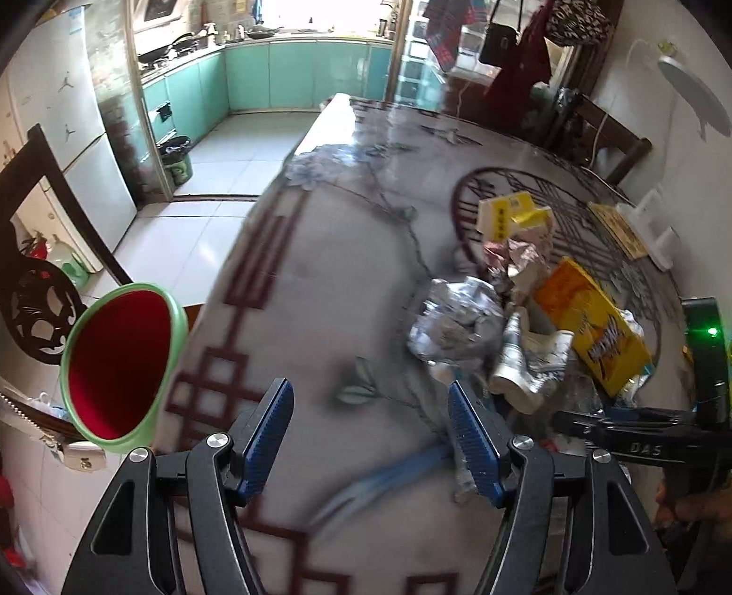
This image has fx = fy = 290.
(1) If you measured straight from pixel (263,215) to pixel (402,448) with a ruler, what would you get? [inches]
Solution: Approx. 10.9 inches.
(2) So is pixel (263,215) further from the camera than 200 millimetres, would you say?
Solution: Yep.
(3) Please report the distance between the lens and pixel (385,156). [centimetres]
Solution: Approx. 41.2 centimetres.
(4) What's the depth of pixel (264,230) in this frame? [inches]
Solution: Approx. 11.6 inches.
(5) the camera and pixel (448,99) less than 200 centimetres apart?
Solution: Yep.
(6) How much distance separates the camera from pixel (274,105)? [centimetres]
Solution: Approx. 215.9 centimetres.
